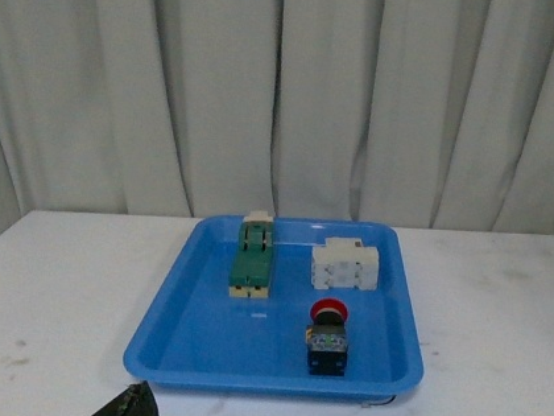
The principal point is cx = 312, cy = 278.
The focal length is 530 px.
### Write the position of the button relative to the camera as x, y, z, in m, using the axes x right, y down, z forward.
[0.014, 0.052, 0.485]

